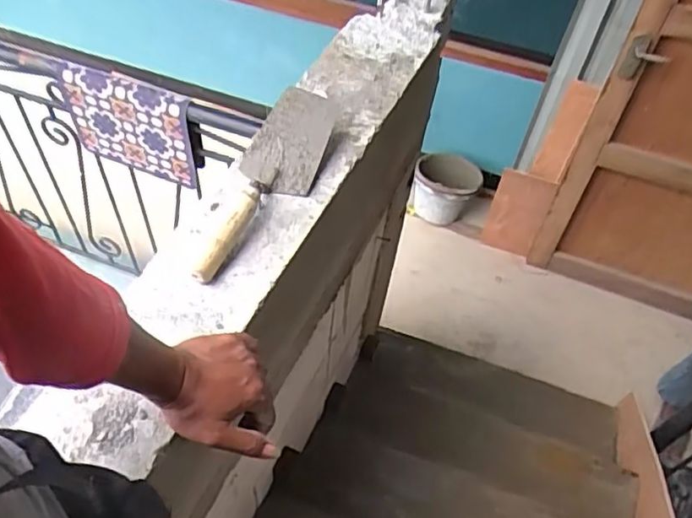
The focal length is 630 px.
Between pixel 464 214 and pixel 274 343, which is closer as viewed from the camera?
pixel 274 343

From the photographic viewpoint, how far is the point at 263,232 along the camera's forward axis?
74.6cm

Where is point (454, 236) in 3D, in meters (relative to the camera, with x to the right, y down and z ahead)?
(0.449, -0.092, 2.605)

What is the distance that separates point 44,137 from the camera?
1819 mm

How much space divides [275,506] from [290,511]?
0.123 ft

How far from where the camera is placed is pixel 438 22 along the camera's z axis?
3.294 feet

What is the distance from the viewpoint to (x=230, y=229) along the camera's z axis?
27.67 inches

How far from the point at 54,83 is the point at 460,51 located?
126.4 centimetres

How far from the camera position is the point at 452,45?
2081mm

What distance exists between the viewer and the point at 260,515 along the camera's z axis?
129.6 cm

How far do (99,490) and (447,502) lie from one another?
4.082 ft

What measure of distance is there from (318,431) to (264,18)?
1.548m

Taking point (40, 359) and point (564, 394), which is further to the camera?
point (564, 394)

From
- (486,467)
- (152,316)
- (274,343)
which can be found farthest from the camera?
(486,467)

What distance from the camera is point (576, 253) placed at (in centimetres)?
243.3

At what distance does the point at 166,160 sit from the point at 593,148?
1.368 meters

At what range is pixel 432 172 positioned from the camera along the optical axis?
107.67 inches

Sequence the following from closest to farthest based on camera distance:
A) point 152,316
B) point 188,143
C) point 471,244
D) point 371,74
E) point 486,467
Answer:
point 152,316 < point 371,74 < point 188,143 < point 486,467 < point 471,244

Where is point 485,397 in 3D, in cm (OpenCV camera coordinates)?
(47.4, 47.3, 215.1)

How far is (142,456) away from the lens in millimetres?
594

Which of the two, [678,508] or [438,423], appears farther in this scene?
[438,423]

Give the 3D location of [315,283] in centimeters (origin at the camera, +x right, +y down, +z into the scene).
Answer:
(-4.1, 3.4, 85.4)

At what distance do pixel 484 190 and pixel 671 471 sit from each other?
1251 mm
